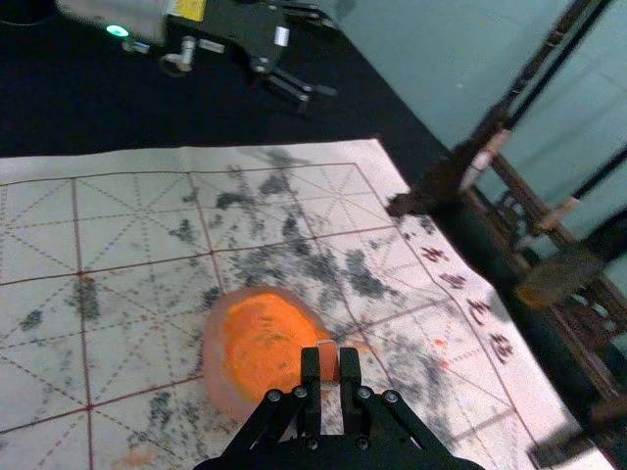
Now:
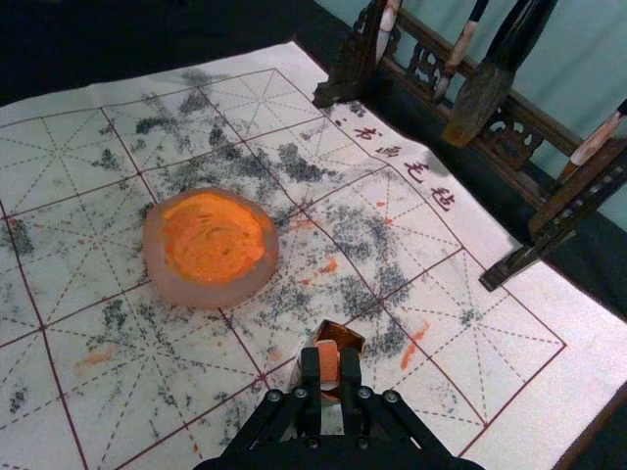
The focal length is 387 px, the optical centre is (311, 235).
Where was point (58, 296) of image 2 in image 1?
[111, 374]
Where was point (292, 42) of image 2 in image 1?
[374, 140]
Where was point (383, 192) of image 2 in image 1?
[443, 329]
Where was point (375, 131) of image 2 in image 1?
[442, 254]
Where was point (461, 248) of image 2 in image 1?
[513, 410]
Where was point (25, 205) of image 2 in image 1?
[101, 263]
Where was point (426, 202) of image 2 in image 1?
[483, 348]
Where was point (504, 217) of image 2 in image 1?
[559, 383]
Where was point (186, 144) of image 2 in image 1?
[260, 229]
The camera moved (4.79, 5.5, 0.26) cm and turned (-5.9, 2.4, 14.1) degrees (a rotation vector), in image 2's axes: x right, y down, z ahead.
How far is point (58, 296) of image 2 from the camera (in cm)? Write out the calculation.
In image 1: (111, 374)
Lens distortion: small
With the camera's turn undone = (111, 374) rotated by (5.9, -2.4, -14.1) degrees = (133, 378)
Parallax in y = 378 - 296 = 82 px
Pixels from centre = 378 - 235 = 143 px
Depth = (focal length × move down - pixels from centre × move ahead) / parallax = (387 × 5.5 - 143 × 0.26) / 82 = (2128.5 - 37.18) / 82 = 2091.32 / 82 = 25.5 cm
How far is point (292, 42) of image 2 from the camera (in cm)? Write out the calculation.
In image 1: (374, 140)
Lens distortion: small
With the camera's turn undone = (374, 140) rotated by (5.9, -2.4, -14.1) degrees = (329, 86)
Parallax in y = 86 - 42 = 44 px
Pixels from centre = 86 - 235 = -149 px
Depth = (focal length × move down - pixels from centre × move ahead) / parallax = (387 × 5.5 - (-149) × 0.26) / 44 = (2128.5 - (-38.74)) / 44 = 2167.24 / 44 = 49.3 cm
